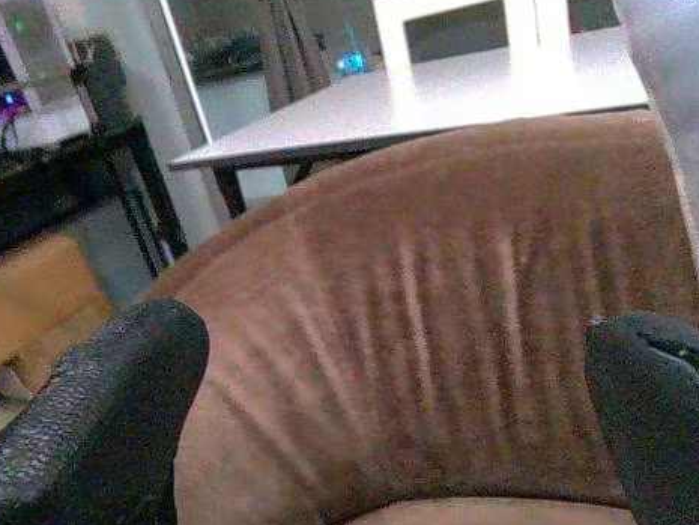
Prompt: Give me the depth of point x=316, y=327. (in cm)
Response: 64.4

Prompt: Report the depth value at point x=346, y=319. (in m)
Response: 0.645

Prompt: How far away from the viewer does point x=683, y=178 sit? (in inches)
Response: 11.1

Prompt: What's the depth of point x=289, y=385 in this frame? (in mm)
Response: 631

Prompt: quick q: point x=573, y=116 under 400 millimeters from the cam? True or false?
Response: False

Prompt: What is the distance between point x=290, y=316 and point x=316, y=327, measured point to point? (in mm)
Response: 29

